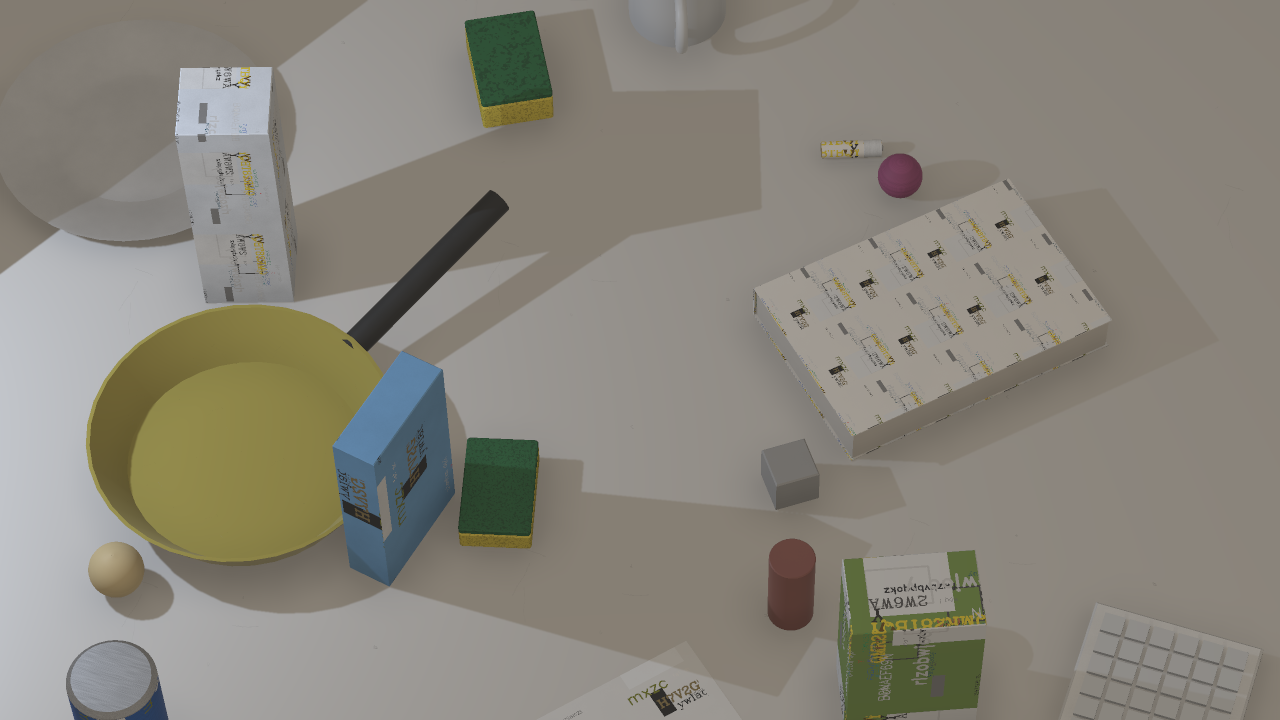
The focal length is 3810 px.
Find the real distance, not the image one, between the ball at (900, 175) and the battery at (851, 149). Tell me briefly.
A string stretched from the ball at (900, 175) to the battery at (851, 149) would measure 0.06 m.

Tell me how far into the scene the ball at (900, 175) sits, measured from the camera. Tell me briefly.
The distance from the camera to the ball at (900, 175) is 3.10 m.

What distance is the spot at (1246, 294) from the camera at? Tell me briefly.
The spot at (1246, 294) sits 3.07 m from the camera.

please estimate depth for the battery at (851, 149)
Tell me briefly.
From the lens, the battery at (851, 149) is about 3.14 m away.

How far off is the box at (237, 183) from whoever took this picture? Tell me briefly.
In this image, the depth of the box at (237, 183) is roughly 2.95 m.

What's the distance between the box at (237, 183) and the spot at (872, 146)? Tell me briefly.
The distance of the box at (237, 183) from the spot at (872, 146) is about 0.54 m.

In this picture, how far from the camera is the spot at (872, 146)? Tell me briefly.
From where the picture was taken, the spot at (872, 146) is about 3.14 m away.

